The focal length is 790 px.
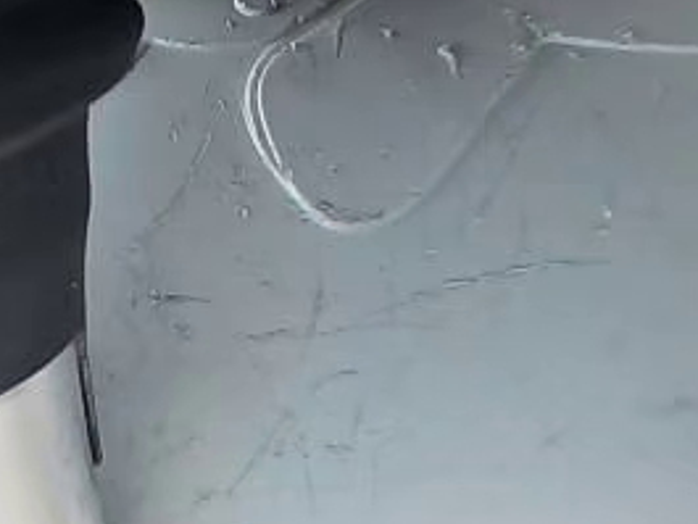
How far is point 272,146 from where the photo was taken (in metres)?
0.084

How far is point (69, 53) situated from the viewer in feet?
0.169

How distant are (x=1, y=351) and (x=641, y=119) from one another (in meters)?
0.070

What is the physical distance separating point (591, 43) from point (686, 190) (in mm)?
18

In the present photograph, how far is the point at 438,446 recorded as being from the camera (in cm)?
8.8

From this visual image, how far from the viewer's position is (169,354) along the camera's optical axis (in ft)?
0.262

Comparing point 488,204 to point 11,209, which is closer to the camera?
point 11,209

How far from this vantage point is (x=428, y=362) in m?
0.086

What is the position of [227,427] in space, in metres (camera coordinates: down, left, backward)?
(0.017, 0.012, -0.082)

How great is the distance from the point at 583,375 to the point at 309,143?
0.122ft

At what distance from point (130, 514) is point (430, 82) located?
0.183 ft

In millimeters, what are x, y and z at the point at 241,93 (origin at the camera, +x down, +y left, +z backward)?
(-18, 11, -85)

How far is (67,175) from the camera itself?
0.183 ft

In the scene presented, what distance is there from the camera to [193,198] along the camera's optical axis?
0.267 ft

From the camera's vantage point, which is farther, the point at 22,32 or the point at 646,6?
the point at 646,6

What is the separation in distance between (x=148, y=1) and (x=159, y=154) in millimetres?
20

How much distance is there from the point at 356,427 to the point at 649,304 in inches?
1.28

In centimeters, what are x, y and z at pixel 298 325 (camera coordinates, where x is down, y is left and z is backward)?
(0.6, 0.5, -8.2)

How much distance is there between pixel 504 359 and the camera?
88mm

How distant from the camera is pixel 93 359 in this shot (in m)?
0.078

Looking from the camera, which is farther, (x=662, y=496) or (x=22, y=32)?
(x=662, y=496)
